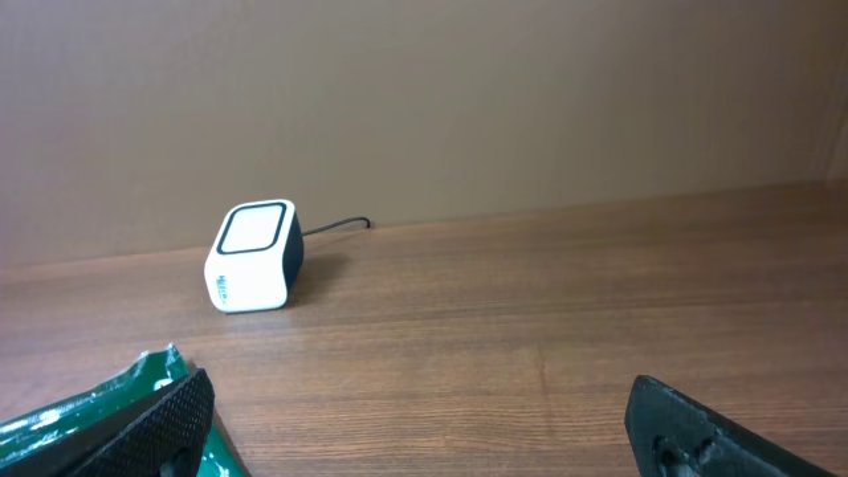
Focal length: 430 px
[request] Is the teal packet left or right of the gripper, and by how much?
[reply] 11.3 inches left.
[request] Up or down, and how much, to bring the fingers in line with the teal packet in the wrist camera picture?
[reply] 7.9 inches down.
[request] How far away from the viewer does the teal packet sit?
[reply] 13.2 inches.
